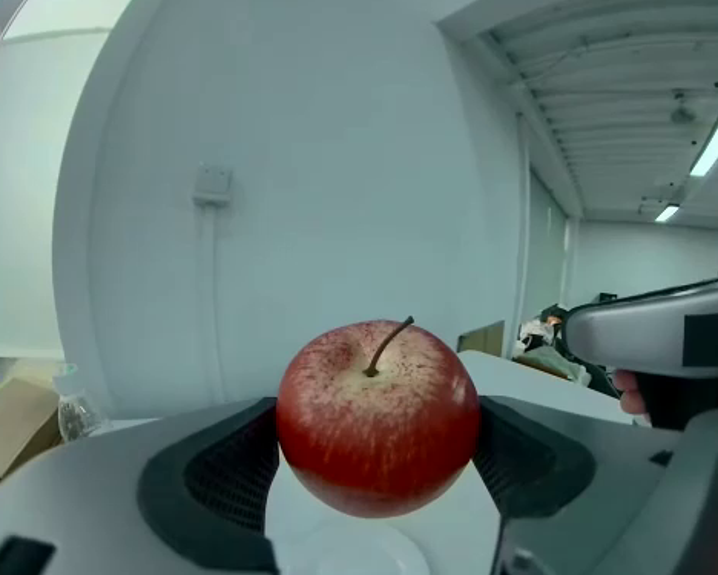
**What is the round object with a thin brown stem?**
It is an apple.

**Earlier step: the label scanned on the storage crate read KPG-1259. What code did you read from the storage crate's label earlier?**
The label on the storage crate read KPG-1259.

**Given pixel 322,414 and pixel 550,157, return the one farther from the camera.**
Pixel 550,157

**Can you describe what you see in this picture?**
I see a red apple held between my gripper's dark fingers above a white surface with a white plate, with a pale wall behind and a room with ceiling lights to the right.

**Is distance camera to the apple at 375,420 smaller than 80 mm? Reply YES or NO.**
YES

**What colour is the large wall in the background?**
The wall is white.

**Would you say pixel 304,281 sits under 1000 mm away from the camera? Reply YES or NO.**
YES

